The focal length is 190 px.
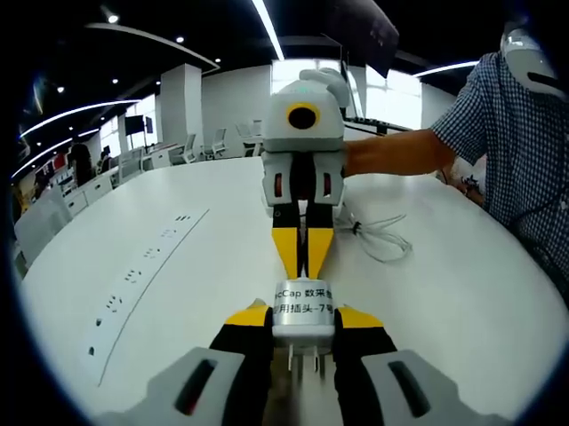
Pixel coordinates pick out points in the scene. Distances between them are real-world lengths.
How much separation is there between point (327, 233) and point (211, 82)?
17.486 feet

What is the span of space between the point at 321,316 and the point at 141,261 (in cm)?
21.4

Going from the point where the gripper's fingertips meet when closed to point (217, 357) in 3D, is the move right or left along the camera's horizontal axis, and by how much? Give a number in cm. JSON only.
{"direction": "left", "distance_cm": 2.8}

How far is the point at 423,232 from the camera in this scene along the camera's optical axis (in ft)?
0.699

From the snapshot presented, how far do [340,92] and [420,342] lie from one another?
8.94 inches

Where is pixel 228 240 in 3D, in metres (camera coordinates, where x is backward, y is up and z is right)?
(-0.208, -0.026, -0.081)

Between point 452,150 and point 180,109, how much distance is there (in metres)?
4.184

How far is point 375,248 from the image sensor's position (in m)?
0.191

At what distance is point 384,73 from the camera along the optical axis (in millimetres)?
724

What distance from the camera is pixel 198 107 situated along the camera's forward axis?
3.216 m

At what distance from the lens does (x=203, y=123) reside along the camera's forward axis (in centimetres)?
399.5

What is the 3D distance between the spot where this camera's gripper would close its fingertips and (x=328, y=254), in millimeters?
72

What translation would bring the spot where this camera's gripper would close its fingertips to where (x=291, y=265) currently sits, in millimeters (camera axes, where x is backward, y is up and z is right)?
(-20, 13, -3)

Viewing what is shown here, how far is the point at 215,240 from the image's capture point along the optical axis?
0.208 metres

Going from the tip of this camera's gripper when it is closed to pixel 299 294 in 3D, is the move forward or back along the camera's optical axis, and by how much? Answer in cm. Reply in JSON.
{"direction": "back", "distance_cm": 2.7}

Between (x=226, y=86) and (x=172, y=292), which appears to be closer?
(x=172, y=292)

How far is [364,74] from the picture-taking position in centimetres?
327.2

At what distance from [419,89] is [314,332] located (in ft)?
17.974

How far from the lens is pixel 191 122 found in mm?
3087

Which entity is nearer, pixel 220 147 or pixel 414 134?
pixel 414 134

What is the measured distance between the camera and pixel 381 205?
0.284 metres

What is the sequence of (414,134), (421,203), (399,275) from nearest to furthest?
(399,275), (414,134), (421,203)

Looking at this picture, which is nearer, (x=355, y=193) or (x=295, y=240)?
(x=295, y=240)

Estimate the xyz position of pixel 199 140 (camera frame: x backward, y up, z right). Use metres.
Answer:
(-3.499, 1.717, -2.175)

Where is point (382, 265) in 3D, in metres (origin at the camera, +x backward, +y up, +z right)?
(-0.166, -0.047, 0.083)

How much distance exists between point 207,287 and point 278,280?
0.065 m

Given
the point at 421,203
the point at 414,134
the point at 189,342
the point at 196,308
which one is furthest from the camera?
the point at 421,203
